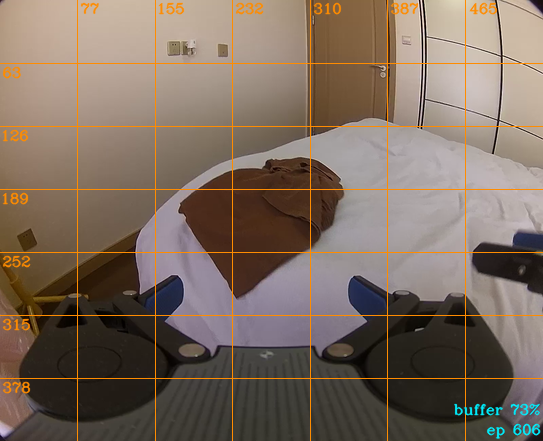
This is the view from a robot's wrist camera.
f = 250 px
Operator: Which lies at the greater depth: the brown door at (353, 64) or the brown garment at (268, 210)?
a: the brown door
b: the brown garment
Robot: a
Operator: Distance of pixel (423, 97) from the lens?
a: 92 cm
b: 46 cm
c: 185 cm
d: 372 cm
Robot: c
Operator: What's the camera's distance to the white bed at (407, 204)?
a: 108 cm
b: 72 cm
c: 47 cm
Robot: c
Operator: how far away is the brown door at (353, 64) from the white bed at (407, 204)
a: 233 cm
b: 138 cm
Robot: a
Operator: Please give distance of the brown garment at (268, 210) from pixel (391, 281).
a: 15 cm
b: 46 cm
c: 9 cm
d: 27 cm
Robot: d
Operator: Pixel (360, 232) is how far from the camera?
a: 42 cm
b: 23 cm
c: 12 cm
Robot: a
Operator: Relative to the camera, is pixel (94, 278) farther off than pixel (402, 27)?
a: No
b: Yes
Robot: a
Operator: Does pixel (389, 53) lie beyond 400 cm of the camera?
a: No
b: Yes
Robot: a
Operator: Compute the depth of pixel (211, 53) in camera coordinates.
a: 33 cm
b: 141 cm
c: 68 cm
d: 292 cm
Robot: b
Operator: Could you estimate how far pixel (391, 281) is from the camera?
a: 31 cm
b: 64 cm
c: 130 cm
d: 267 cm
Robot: a
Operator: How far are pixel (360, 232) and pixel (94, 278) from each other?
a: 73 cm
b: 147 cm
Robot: b
